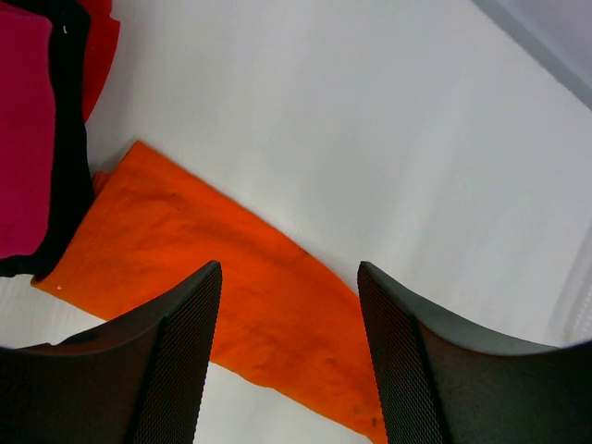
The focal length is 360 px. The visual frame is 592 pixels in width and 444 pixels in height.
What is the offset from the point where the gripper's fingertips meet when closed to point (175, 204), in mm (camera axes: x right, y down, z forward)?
(-101, -35, 163)

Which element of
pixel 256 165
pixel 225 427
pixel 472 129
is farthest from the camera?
pixel 472 129

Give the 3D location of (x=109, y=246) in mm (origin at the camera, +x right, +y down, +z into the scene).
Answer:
(-149, 18, 288)

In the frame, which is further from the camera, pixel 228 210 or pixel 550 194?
pixel 550 194

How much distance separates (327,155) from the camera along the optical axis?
0.359 metres

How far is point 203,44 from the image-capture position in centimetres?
30.0

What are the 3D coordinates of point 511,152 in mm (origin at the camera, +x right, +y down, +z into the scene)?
(265, -89, 444)

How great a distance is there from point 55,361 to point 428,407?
6.9 centimetres

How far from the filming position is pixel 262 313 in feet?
1.194

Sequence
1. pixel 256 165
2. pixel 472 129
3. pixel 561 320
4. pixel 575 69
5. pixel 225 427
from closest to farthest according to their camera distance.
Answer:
pixel 256 165 < pixel 225 427 < pixel 472 129 < pixel 575 69 < pixel 561 320

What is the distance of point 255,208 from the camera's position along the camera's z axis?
0.345 metres

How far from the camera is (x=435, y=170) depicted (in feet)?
1.340

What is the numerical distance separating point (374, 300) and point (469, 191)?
362 mm

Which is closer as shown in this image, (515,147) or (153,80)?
(153,80)

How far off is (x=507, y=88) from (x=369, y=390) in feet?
1.277

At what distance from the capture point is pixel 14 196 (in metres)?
0.197

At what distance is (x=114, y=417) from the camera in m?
0.064

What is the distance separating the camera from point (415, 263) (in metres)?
0.427

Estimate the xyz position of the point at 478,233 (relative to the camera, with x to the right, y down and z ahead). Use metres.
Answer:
(0.227, 0.012, 0.452)

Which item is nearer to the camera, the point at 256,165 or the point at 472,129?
the point at 256,165

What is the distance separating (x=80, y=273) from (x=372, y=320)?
24.6 centimetres

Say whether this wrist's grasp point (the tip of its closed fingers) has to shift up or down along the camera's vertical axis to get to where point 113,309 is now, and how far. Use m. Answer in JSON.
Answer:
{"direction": "down", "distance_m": 0.051}

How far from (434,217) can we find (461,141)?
9.1 centimetres

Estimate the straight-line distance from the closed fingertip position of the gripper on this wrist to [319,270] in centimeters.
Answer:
23.1

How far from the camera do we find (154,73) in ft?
0.957

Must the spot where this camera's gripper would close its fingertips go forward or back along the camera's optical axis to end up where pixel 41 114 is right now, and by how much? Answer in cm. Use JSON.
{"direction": "forward", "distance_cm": 4.5}

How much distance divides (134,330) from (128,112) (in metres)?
0.261
